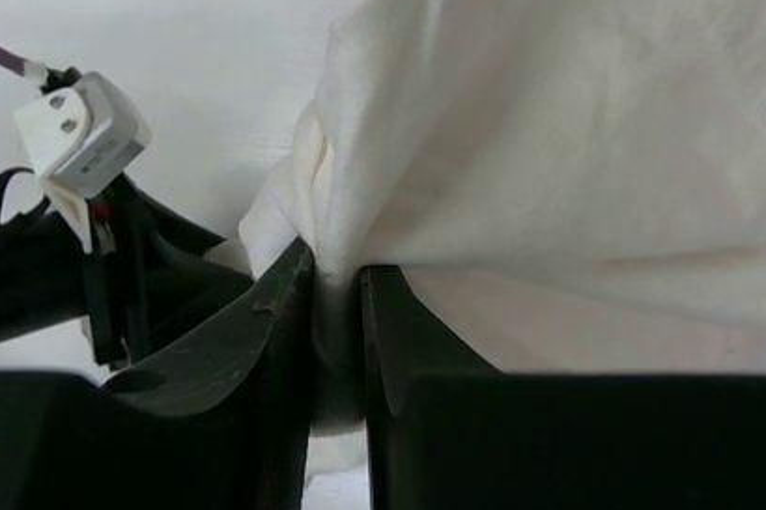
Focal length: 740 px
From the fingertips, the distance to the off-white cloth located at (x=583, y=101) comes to 5.8 cm.
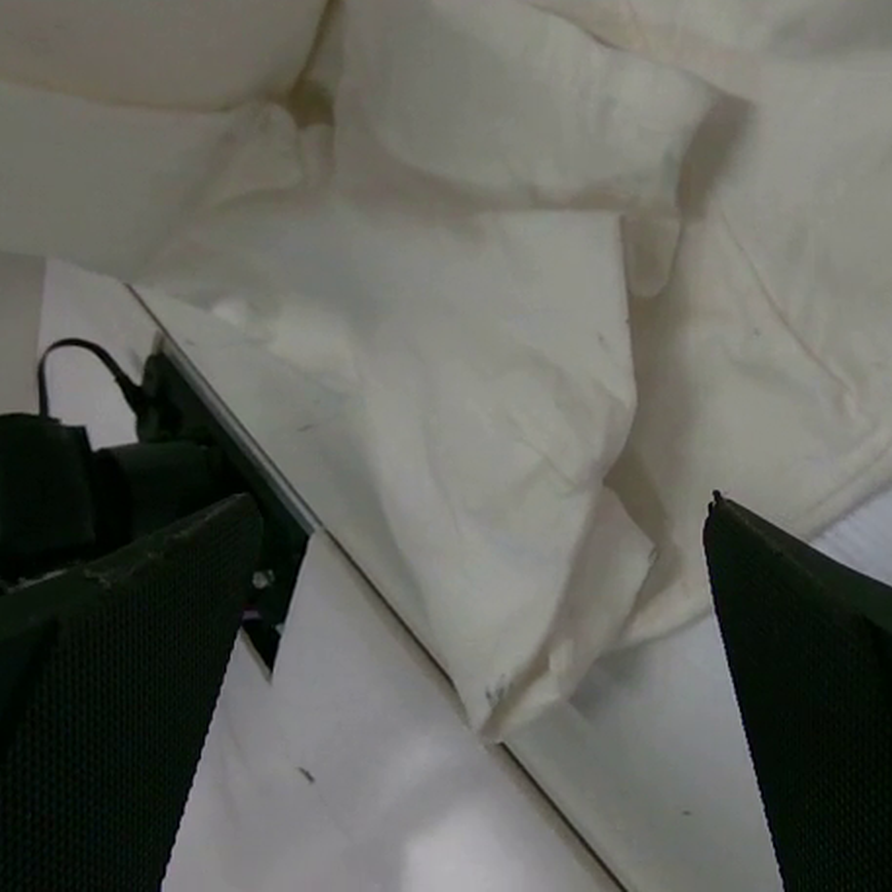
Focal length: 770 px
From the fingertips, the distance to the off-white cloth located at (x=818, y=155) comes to 14.9 cm.
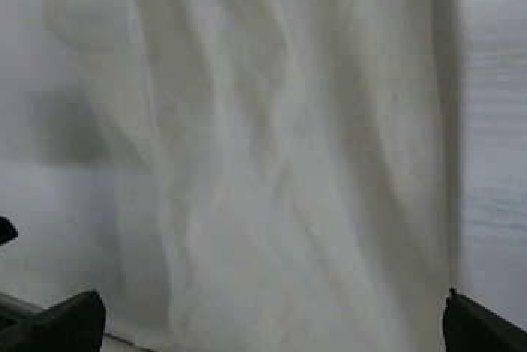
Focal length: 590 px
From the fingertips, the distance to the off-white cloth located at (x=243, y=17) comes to 11.9 cm.
